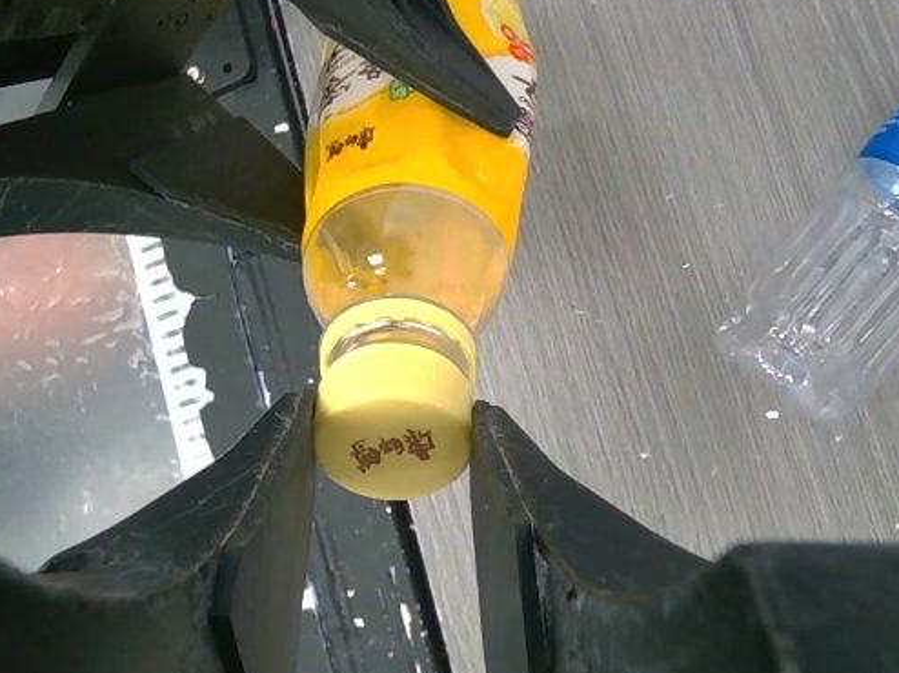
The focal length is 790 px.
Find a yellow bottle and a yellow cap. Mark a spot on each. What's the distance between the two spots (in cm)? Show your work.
Yellow bottle: pixel (417, 177), depth ≈ 16.9 cm
Yellow cap: pixel (395, 390), depth ≈ 13.4 cm
Difference in the image plane ≈ 4.3 cm
Depth difference = 16.9 - 13.4 = 3.5 cm
Total distance = sqrt(difference in the image plane^2 + depth difference^2) = sqrt(4.3^2 + 3.5^2) = 5.5 cm
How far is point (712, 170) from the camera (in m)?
0.378
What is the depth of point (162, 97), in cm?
21.0
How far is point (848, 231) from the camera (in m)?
0.310
